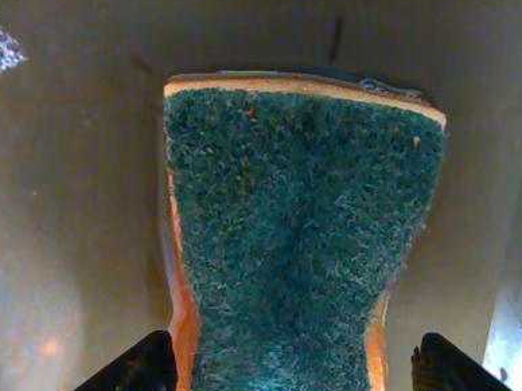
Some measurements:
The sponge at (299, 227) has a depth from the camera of 8.3 centimetres.
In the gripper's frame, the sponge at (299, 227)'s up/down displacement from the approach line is 3.1 centimetres up.
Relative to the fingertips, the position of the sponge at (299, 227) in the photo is higher.
